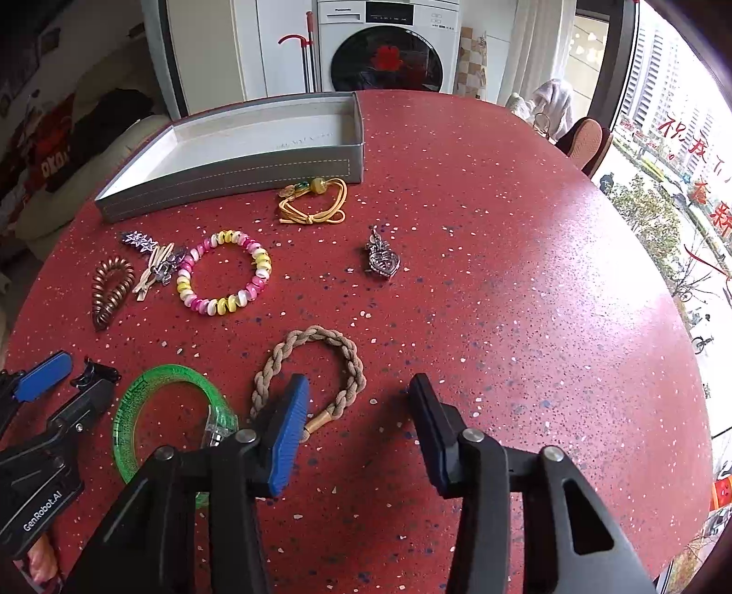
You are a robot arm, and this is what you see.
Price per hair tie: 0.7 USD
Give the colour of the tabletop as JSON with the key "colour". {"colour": "red"}
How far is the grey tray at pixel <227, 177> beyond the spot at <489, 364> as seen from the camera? Measured from the camera, the grey tray at pixel <227, 177> sits behind the spot at <489, 364> by 70mm.
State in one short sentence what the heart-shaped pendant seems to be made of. It seems to be made of silver-coloured metal.
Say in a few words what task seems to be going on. Sorting or tidying small accessories
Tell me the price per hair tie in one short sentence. Each hair tie costs 0.7 USD.
